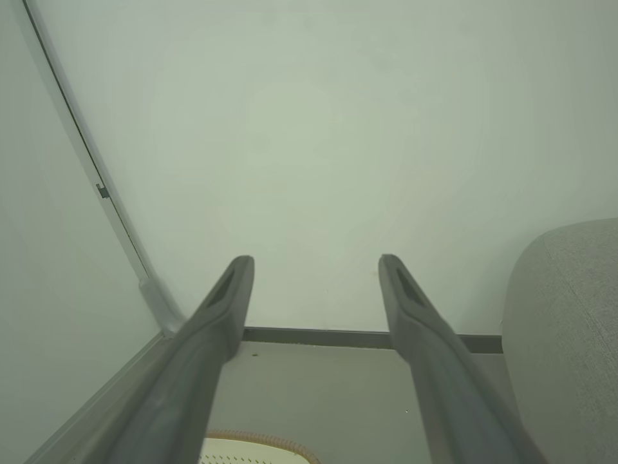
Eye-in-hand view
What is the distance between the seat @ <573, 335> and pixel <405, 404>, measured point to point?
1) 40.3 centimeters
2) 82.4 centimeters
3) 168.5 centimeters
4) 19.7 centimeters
1)

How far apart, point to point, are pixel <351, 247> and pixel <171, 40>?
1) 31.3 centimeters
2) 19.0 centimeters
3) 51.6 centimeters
3)

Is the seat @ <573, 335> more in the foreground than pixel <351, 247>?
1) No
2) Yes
2)

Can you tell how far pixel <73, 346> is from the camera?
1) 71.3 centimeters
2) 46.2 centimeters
1)

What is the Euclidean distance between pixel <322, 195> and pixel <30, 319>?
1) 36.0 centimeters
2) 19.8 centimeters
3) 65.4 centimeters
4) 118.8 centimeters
3)

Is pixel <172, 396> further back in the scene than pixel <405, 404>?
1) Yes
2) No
2)

